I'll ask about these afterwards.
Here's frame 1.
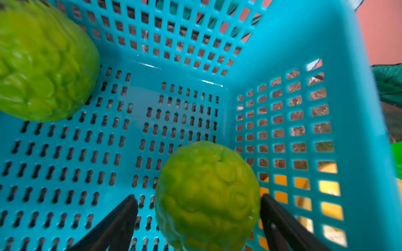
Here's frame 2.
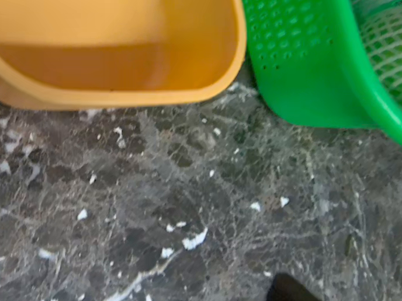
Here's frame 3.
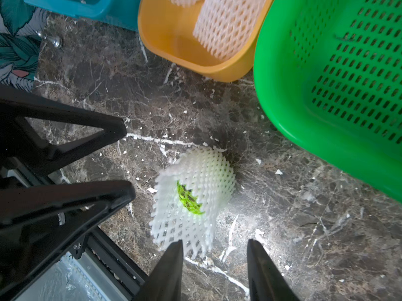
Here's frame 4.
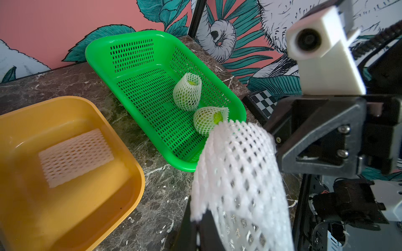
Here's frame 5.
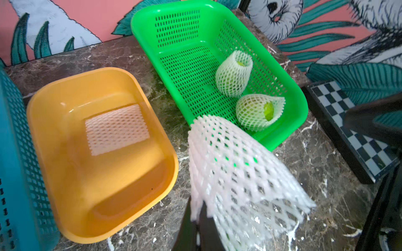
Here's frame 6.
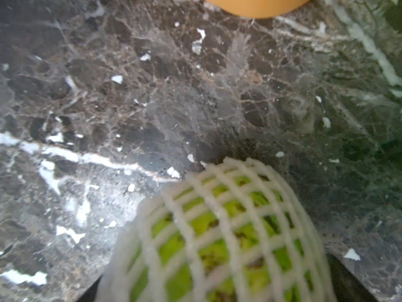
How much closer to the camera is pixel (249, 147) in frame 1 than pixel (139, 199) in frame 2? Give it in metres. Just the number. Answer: 0.119
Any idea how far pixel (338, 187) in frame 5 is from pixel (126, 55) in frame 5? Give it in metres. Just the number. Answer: 0.618
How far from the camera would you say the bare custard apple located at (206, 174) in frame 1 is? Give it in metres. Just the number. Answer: 0.080
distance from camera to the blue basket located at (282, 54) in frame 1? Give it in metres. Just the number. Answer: 0.114
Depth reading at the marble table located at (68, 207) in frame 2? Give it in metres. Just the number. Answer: 0.220
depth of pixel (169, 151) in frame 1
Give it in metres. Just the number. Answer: 0.140
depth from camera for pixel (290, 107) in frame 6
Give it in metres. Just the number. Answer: 0.117
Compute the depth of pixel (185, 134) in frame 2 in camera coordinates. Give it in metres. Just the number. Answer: 0.282
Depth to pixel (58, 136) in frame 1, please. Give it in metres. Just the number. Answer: 0.116
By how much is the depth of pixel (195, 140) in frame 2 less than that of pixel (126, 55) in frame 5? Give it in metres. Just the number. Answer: 0.080
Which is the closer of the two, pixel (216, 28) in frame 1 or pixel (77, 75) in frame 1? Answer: pixel (77, 75) in frame 1
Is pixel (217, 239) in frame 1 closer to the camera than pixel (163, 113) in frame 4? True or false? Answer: True
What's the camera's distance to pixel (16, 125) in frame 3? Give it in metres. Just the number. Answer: 0.123
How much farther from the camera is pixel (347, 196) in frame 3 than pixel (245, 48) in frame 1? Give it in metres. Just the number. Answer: 0.047
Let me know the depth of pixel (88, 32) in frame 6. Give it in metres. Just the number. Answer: 0.133
